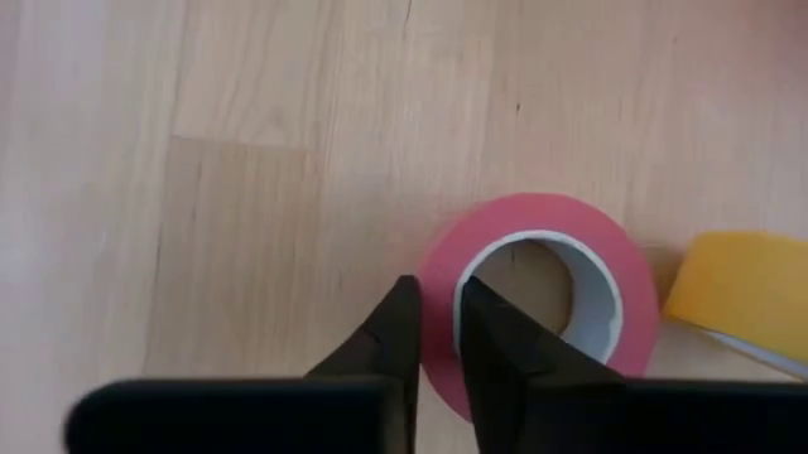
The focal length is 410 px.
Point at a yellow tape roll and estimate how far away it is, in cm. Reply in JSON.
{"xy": [739, 294], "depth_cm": 8.9}
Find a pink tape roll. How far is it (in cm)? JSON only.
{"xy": [610, 332], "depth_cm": 10.4}
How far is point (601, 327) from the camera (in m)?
0.11
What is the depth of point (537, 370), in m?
0.06
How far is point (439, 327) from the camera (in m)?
0.10
